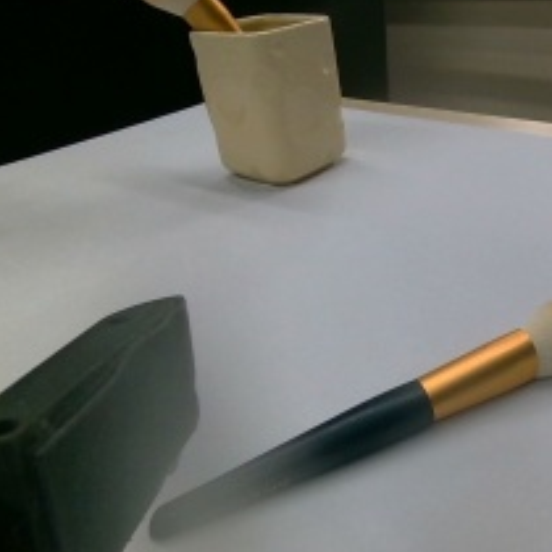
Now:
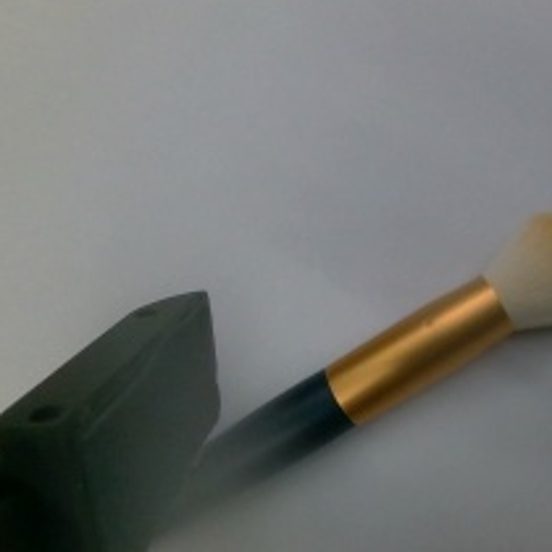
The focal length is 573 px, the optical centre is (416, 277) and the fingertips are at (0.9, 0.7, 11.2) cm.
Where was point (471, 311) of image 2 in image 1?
[513, 346]
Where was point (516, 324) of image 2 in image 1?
[539, 369]
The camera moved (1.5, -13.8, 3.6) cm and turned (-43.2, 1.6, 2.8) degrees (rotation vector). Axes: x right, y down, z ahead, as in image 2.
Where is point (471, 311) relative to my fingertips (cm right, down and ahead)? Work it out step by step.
Match in image 1: (513, 346)
Lens distortion: small
Without the rotation = (513, 346) rotated by (43.2, -1.6, -2.8) degrees = (508, -150)
Disparity in y = -150 - 311 = -461 px
Pixels from centre = -150 - 277 = -427 px
Depth = (focal length * move down - pixels from centre * move ahead) / disparity = (573 * (-13.8) - (-427) * 3.6) / (-461) = (-7907.4 - (-1537.2)) / (-461) = -6370.2 / (-461) = 13.8 cm
Right of the camera = (x - centre x) * depth / focal length = (471 - 416) * 13.8 / 573 = 1.3 cm
Down from the camera = (y - centre y) * depth / focal length = (311 - 277) * 13.8 / 573 = 0.8 cm
From the fingertips = (right, down, depth) - fingertips = (1.3, 0.8, 13.8) - (0.9, 0.7, 11.2) = (0.4, 0.1, 2.6) cm
Between the fingers? no
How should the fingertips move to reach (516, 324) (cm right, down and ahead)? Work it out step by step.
Match in image 1: (539, 369)
Lens distortion: small
Without the rotation = (539, 369) rotated by (43.2, -1.6, -2.8) degrees = (537, -117)
Disparity in y = -117 - 324 = -441 px
Pixels from centre = -117 - 277 = -394 px
Depth = (focal length * move down - pixels from centre * move ahead) / disparity = (573 * (-13.8) - (-394) * 3.6) / (-441) = (-7907.4 - (-1418.4)) / (-441) = -6489 / (-441) = 14.7 cm
Right of the camera = (x - centre x) * depth / focal length = (516 - 416) * 14.7 / 573 = 2.6 cm
Down from the camera = (y - centre y) * depth / focal length = (324 - 277) * 14.7 / 573 = 1.2 cm
From the fingertips = (right, down, depth) - fingertips = (2.6, 1.2, 14.7) - (0.9, 0.7, 11.2) = (1.7, 0.5, 3.5) cm
Between the fingers? no
